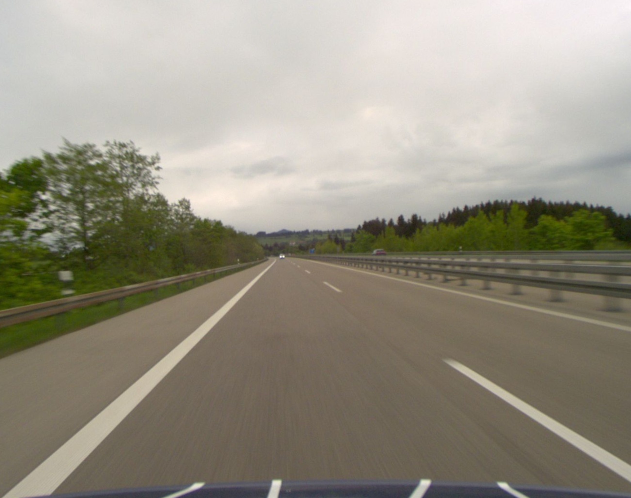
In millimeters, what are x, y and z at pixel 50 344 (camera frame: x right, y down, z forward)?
(-5634, 2030, 8797)

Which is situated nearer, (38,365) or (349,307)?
(38,365)

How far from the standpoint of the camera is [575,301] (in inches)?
490

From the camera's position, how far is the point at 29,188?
23.4 m

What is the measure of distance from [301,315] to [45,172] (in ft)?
63.4

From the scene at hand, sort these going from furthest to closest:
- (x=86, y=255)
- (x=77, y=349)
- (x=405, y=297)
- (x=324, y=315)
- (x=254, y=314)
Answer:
(x=86, y=255) → (x=405, y=297) → (x=254, y=314) → (x=324, y=315) → (x=77, y=349)

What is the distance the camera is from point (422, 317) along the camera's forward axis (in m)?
10.7

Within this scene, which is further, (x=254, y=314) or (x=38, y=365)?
(x=254, y=314)

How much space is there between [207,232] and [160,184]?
16.0 meters

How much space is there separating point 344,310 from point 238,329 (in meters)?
3.69

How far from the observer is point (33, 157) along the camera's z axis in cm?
2440

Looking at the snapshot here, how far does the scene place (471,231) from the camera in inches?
2528

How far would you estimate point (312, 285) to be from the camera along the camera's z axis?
22.2 meters

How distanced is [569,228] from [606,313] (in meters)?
49.8

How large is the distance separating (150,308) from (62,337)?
204 inches

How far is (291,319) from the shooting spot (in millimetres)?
11027

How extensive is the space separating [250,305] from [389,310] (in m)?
4.84

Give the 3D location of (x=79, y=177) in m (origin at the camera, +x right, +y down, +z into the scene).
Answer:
(-14.74, -4.42, 26.25)

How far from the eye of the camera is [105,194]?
2355cm

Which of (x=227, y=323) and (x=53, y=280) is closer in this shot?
(x=227, y=323)

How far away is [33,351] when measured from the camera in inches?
325

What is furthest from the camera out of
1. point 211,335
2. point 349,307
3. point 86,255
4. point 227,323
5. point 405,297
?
point 86,255

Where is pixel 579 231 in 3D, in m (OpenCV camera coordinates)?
(27.95, -1.81, 49.93)
